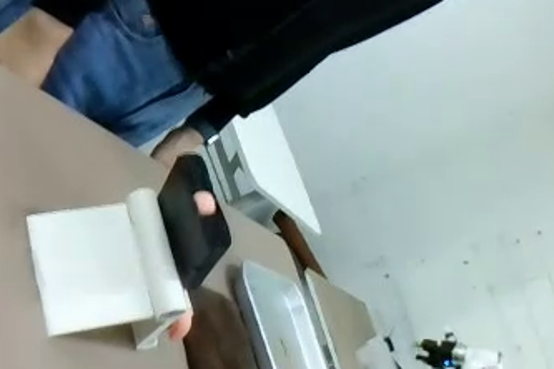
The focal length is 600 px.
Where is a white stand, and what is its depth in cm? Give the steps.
Location: (105, 268)
Edge pixels: (41, 293), (173, 261)
Apparent size = √((173 - 41)² + (293 - 261)²) = 136 px
True size ≈ 10.9 cm
Depth = focal length × true size / apparent size = 600 × 10.9 / 136 = 48.1 cm
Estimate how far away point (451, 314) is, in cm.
366.9
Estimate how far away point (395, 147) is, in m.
3.779
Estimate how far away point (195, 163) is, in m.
0.467
